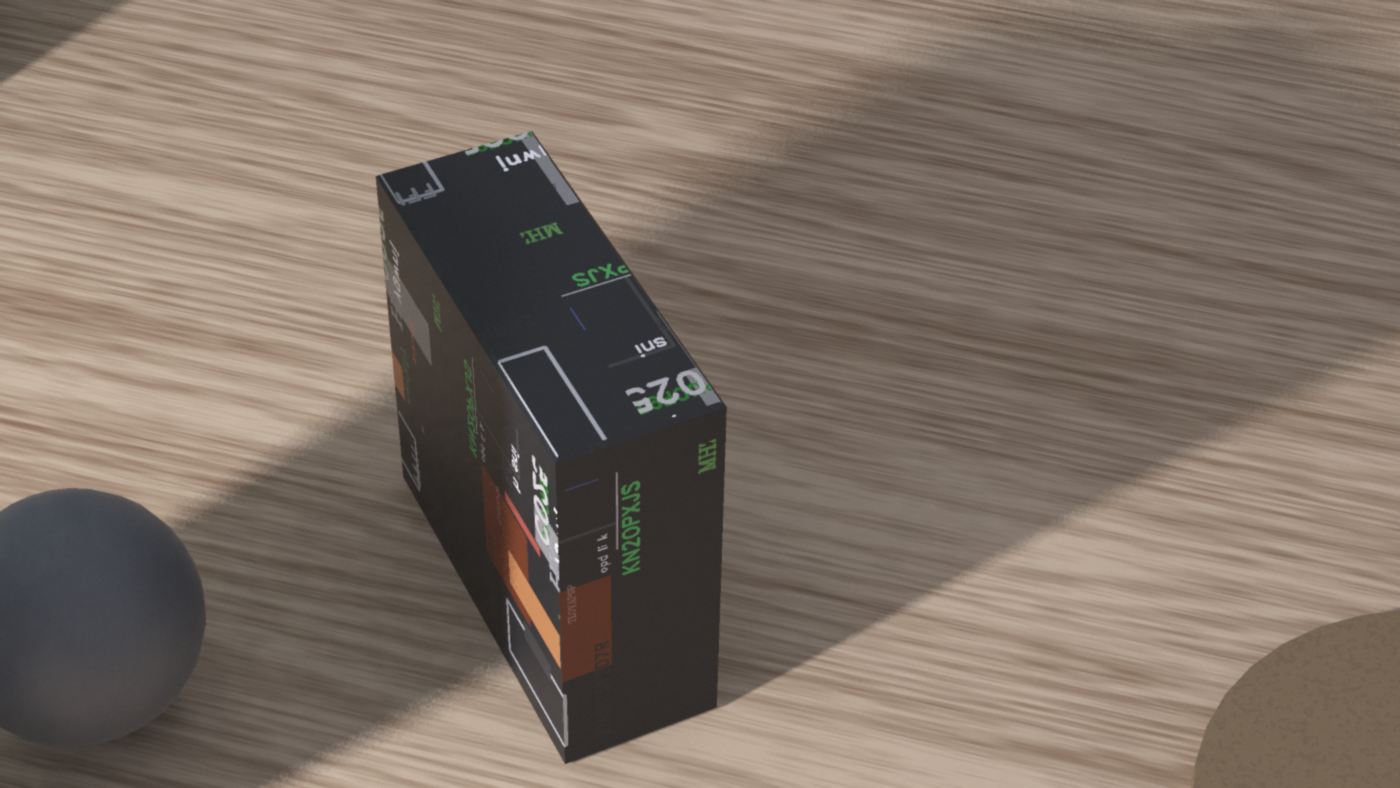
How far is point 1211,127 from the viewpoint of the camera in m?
0.561

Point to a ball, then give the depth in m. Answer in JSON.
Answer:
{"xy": [92, 617], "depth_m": 0.408}

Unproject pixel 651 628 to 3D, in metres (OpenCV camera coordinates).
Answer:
(-0.008, 0.038, 0.420)

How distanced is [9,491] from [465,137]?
5.18 inches

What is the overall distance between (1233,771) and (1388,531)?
0.230 feet

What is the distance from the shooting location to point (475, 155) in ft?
1.422

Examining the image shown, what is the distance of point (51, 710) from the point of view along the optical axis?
16.19 inches

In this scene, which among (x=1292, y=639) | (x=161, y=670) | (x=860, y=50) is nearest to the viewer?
(x=161, y=670)

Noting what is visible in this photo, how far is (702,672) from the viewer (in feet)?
1.425

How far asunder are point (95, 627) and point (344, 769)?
51 millimetres

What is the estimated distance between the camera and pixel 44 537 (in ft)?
1.351

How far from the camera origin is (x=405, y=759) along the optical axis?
435 mm

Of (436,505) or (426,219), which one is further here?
(436,505)

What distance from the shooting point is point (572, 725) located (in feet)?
1.402

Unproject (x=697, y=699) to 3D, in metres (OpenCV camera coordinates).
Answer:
(0.000, 0.052, 0.439)

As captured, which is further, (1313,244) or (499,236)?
(1313,244)

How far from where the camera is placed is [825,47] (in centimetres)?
58.0
